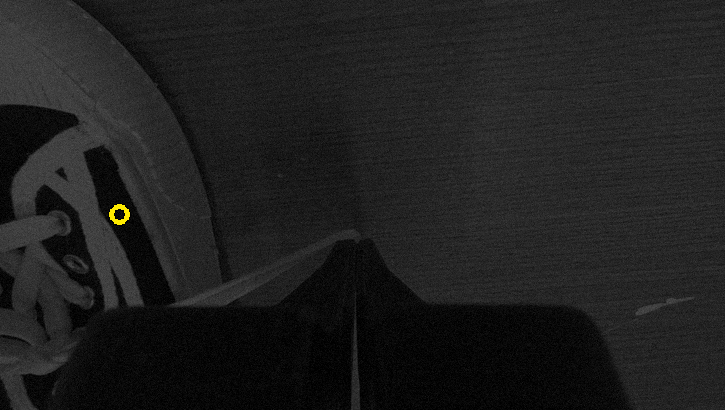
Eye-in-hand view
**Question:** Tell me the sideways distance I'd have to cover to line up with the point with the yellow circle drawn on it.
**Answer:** left by 7.7 cm

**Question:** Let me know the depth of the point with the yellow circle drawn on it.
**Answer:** 12.1 cm

